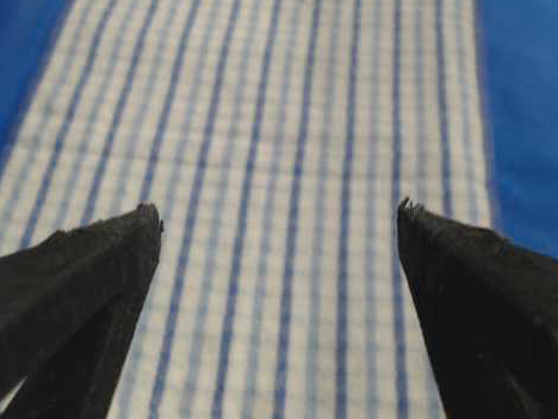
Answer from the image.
Which one is more in the foreground, the point at (134, 205) or the point at (383, 39)? Reply in plain English.
Answer: Going with the point at (134, 205).
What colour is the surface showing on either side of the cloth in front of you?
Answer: Blue
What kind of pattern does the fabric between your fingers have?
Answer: Blue stripes and checks on white
Determine whether the point at (73, 5) or the towel seen at (285, 152) is closer to the camera. Reply in plain English.
Answer: It looks like the towel seen at (285, 152) is nearer.
How far is the point at (73, 5) located from the point at (134, 205)? Reply in plain English.
Answer: I'd say 18.2 centimeters.
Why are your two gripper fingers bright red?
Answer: They aren't red; both gripper fingers are black.
What is the depth value of the point at (508, 13)? Reply in plain English.
Answer: I'd say 52.5 centimeters.
